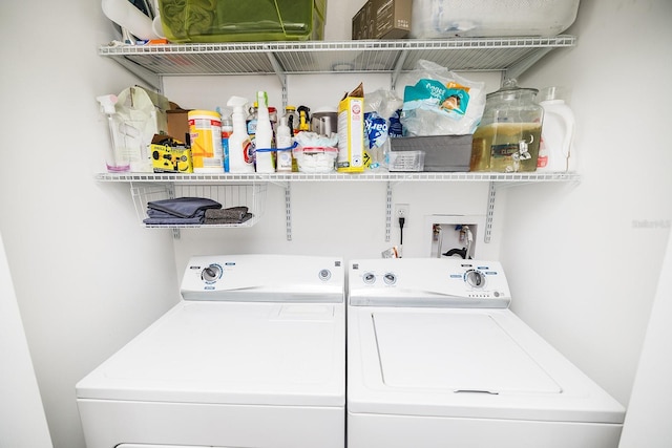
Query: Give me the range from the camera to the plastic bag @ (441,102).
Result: 41.8 inches
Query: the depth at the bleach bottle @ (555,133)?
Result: 40.7 inches
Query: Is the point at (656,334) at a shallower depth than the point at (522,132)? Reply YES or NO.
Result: YES
